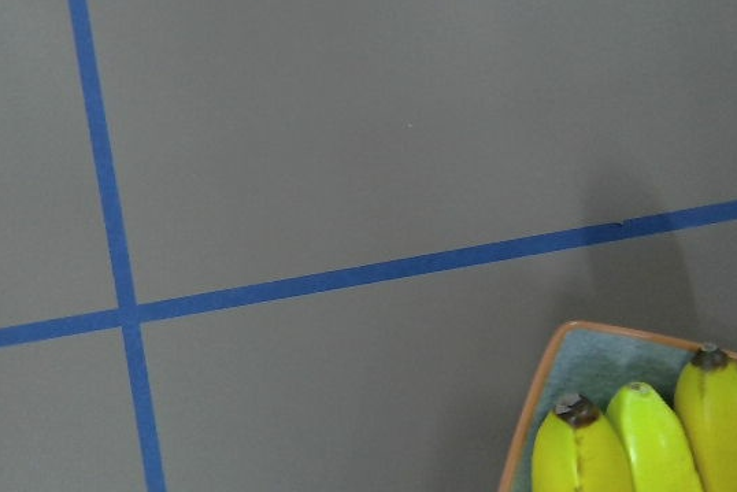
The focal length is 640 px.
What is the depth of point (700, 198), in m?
0.343
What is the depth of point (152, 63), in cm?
35.0
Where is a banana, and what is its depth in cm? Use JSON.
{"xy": [581, 476], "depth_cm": 25.8}
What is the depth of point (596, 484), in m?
0.257
